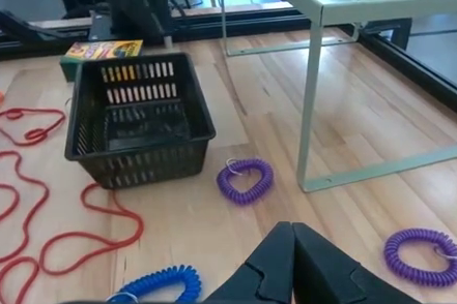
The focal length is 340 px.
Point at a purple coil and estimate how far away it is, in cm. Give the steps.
Location: (248, 196)
Edge pixels: (221, 193), (271, 168)
Size in the image = √((271 − 221)² + (193 − 168)²) = 56 px
True size ≈ 5.1 cm
Distance from the camera = focal length × true size ÷ size in the image = 340 × 5.1 ÷ 56 = 31.0 cm
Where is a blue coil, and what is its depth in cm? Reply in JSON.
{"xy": [182, 274], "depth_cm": 22.5}
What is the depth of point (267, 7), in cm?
63.5
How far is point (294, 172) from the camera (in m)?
0.316
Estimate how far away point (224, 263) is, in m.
0.241
